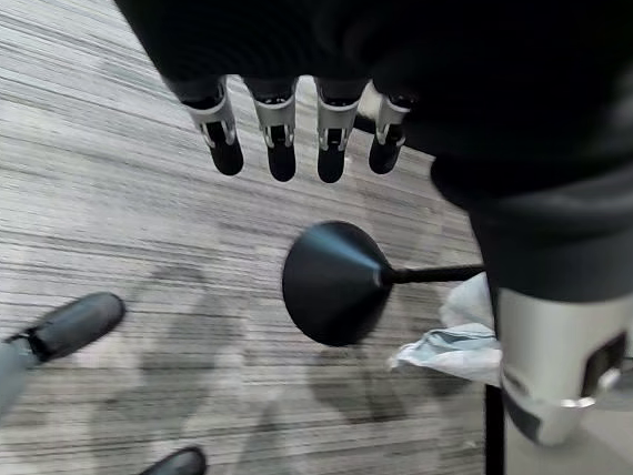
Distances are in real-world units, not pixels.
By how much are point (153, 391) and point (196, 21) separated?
62.6cm

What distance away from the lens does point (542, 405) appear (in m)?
0.086

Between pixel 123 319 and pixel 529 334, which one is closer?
pixel 529 334

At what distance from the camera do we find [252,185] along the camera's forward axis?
2.219 feet

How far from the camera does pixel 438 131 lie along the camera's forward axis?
0.066 m

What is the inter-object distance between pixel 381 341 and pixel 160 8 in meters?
0.747

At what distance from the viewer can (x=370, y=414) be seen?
713 millimetres

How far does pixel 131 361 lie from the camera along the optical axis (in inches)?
22.02

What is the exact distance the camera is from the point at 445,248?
2.739ft

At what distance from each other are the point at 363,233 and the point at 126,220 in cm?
44.2

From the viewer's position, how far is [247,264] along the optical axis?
2.140 ft

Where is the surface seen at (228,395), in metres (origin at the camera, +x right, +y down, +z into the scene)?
(-0.156, 0.281, 0.610)

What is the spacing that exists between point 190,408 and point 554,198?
65.3 cm

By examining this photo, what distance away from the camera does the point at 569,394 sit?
9.1cm

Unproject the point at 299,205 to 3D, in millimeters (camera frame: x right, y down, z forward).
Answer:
(-35, -64, 709)

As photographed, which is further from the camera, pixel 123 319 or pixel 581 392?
pixel 123 319

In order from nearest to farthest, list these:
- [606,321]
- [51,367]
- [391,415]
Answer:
[606,321] → [51,367] → [391,415]

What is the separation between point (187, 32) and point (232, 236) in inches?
23.42

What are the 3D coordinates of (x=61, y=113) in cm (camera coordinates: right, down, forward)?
(-40.4, -19.6, 57.8)

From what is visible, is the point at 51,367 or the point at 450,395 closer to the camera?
the point at 51,367

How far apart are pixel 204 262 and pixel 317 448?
0.421 metres

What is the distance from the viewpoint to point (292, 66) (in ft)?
0.258

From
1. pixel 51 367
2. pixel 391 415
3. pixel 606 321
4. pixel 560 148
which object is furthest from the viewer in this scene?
pixel 391 415
